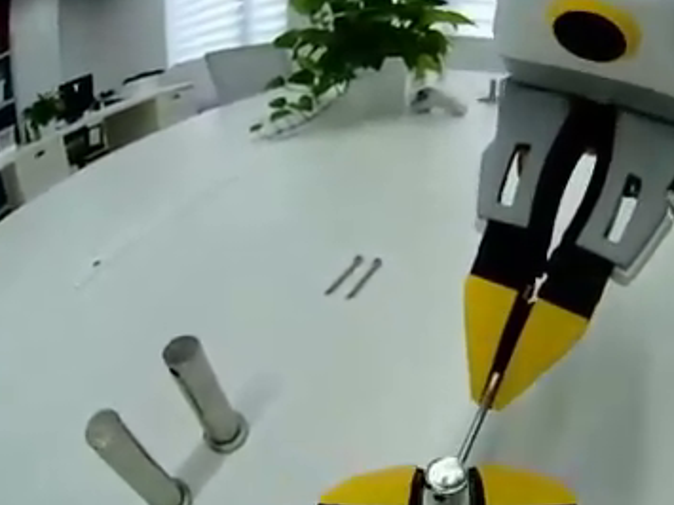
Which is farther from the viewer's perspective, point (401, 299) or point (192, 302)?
point (192, 302)

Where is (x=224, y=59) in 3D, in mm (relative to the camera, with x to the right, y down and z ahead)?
(-427, -669, 1274)

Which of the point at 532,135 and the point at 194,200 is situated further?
the point at 194,200

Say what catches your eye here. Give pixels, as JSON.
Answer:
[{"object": "cotter pin", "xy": [475, 431]}]

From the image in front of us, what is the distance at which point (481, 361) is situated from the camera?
13.7 cm

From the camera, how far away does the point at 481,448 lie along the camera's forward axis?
0.567 feet

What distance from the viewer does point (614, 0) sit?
2.89 inches

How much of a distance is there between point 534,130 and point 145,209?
0.51 m

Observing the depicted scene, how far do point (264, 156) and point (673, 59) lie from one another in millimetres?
608

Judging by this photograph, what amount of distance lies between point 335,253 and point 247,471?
0.21 metres

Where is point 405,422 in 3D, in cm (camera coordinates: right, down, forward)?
(3.3, 8.8, 19.5)

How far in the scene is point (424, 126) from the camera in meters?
0.74

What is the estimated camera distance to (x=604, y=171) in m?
0.12

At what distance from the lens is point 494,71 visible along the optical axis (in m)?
2.13

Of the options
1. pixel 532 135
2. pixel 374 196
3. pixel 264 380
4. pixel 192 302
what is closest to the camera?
pixel 532 135

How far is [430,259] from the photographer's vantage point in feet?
1.07

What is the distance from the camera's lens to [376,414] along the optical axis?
203 mm

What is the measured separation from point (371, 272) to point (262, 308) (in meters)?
0.09
